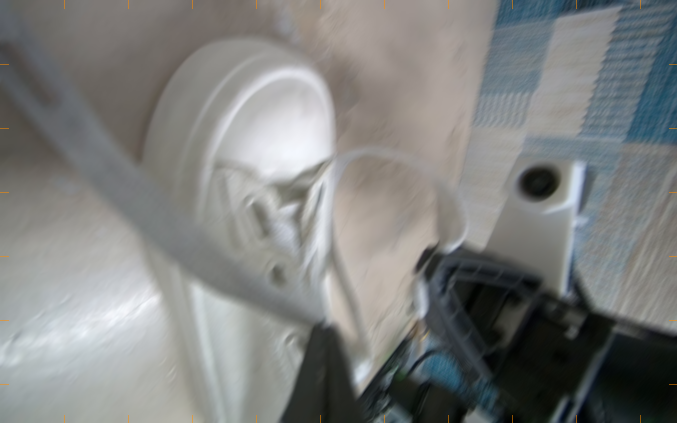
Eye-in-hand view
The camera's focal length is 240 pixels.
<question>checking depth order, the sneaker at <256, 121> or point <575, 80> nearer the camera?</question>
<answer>That's the sneaker at <256, 121>.</answer>
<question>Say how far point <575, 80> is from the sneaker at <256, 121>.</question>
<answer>Roughly 26.3 inches.</answer>
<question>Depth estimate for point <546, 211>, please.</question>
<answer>I'd estimate 6.1 inches.</answer>
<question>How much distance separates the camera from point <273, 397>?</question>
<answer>Its depth is about 4.3 inches.</answer>
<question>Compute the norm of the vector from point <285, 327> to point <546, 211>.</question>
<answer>About 7.0 inches, straight-line.</answer>
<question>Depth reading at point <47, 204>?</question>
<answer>Close to 3.7 inches.</answer>
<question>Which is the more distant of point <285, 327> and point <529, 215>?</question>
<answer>I think point <529, 215>.</answer>
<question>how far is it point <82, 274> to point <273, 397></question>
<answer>Roughly 4.0 inches in a straight line.</answer>
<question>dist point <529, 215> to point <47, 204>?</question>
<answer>Just about 10.3 inches.</answer>
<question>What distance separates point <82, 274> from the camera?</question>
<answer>It's 4.2 inches away.</answer>
